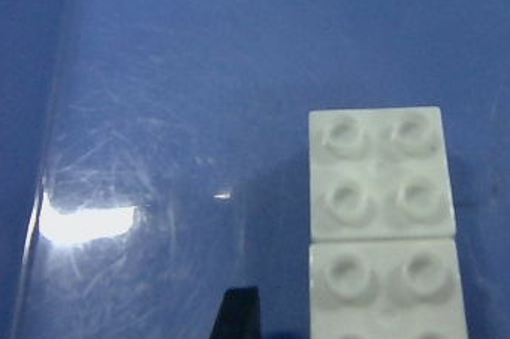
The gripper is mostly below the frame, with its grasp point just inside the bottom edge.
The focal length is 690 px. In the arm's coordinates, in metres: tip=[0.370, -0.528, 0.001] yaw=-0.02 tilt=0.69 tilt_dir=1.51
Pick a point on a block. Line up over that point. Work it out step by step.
Block: pixel (380, 185)
Spot straight below the gripper: (387, 327)
Offset right in the image ≈ -0.002 m
Offset up in the image ≈ 0.026 m
Image right, in the arm's axes = (cos(yaw), sin(yaw)) = (cos(-0.02), sin(-0.02)) = (1.000, -0.020)
Image up, in the arm's axes = (-sin(yaw), cos(yaw)) = (0.020, 1.000)
Move = offset right × image right + offset up × image up = -0.002 × (1.000, -0.020) + 0.026 × (0.020, 1.000) = (-0.001, 0.026) m
New position = tip + move = (0.370, -0.528) + (-0.001, 0.026) = (0.369, -0.502) m
Length of the move = √((-0.001)² + 0.026²) = 0.026 m
Lined up before the move (within 0.02 m)? 0.026 ≥ 0.02, so no
